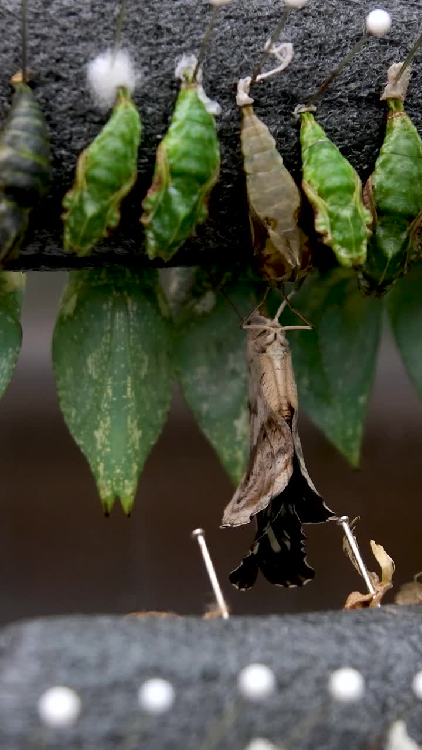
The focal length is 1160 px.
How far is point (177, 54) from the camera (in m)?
0.218
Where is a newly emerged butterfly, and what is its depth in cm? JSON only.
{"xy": [274, 464], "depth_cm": 22.0}
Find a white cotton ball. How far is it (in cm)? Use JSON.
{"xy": [110, 77], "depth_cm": 21.3}
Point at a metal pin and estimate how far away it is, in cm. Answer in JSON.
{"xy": [210, 570], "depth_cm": 20.9}
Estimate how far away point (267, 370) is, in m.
0.224
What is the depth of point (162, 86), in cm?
21.6
